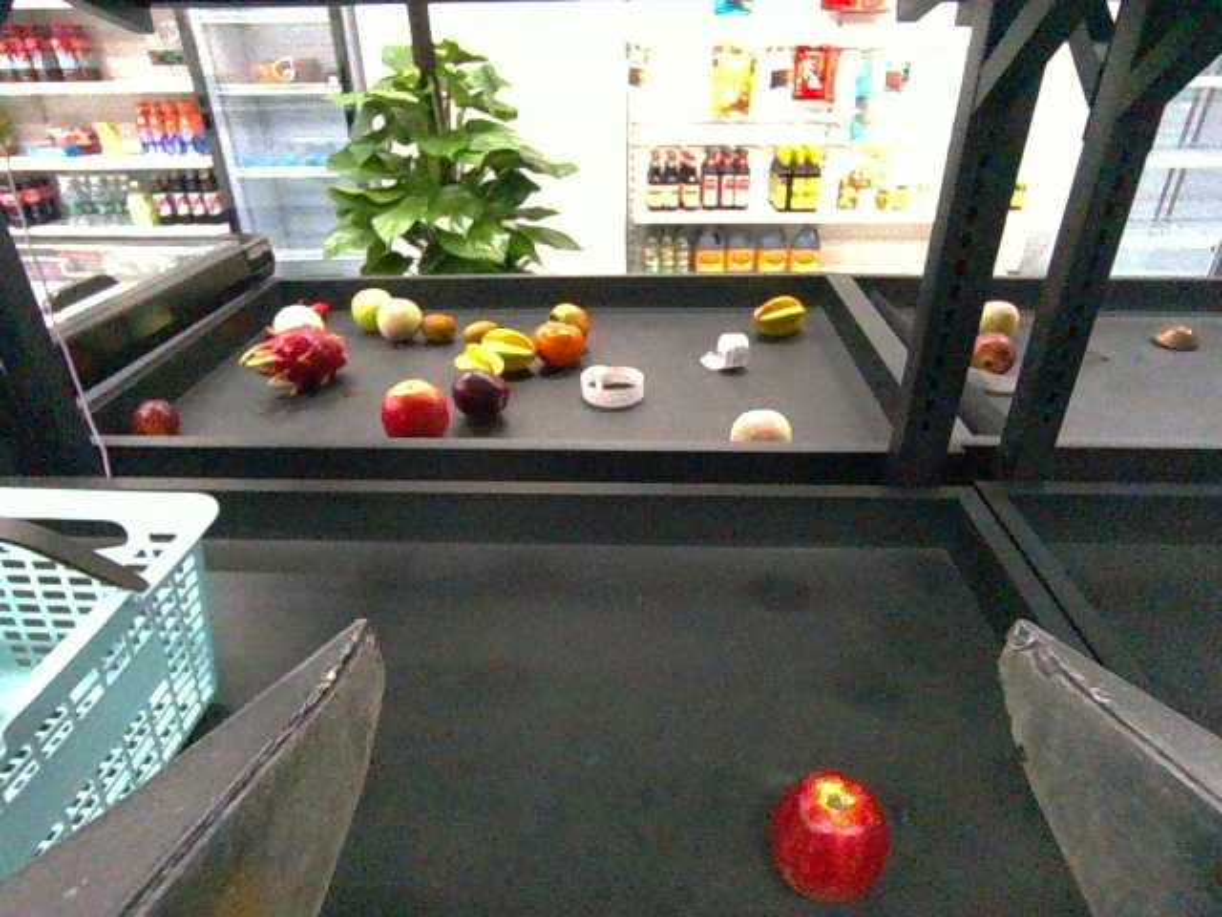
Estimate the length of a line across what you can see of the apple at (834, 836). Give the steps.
Actual size ~ 7.7 cm
Endpoints: (770, 836), (888, 836)
Size in pixels = 888 - 770 = 118 px
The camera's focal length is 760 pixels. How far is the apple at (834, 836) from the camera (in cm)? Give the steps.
Distance from the camera = focal length * actual size / size in pixels = 760 * 7.7 / 118 = 49.6 cm
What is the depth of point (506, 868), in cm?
53.7
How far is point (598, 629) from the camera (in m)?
0.746
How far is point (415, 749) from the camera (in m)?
0.625
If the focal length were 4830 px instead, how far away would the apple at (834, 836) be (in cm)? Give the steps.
Distance from the camera = focal length * actual size / size in pixels = 4830 * 7.7 / 118 = 315.2 cm
